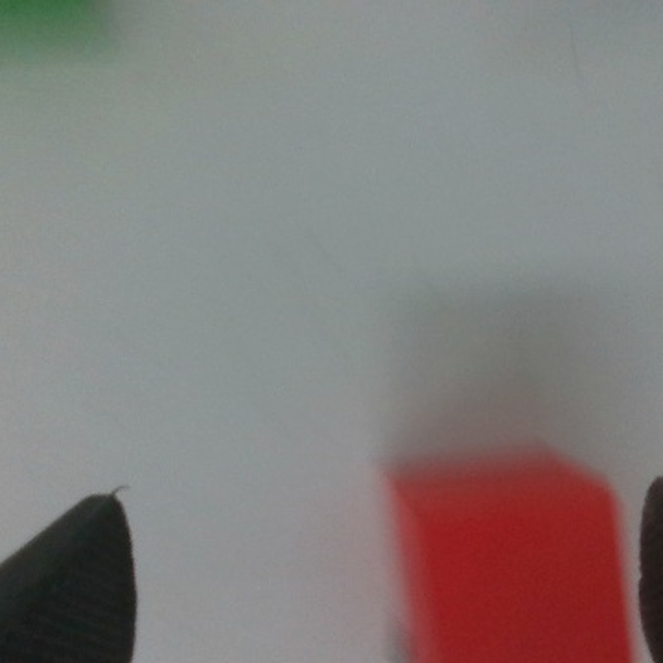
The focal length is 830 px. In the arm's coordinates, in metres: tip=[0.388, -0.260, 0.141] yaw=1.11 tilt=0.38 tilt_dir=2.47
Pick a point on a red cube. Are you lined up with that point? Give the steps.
Red cube: pixel (512, 557)
Spot straight below the gripper: (348, 429)
Gap right in the image ≈ 0.034 m
Gap up in the image ≈ -0.026 m
Image right, in the arm's axes = (cos(yaw), sin(yaw)) = (cos(1.11), sin(1.11)) = (0.445, 0.896)
Image up, in the arm's axes = (-sin(yaw), cos(yaw)) = (-0.896, 0.445)
Move = gap right × image right + gap up × image up = 0.034 × (0.445, 0.896) + (-0.026) × (-0.896, 0.445) = (0.038, 0.019) m
Target = tip + move = (0.388, -0.260) + (0.038, 0.019) = (0.426, -0.241) m
Length of the move = √(0.038² + 0.019²) = 0.042 m
Lined up (within 0.02 m)? 0.042 ≥ 0.02, so no
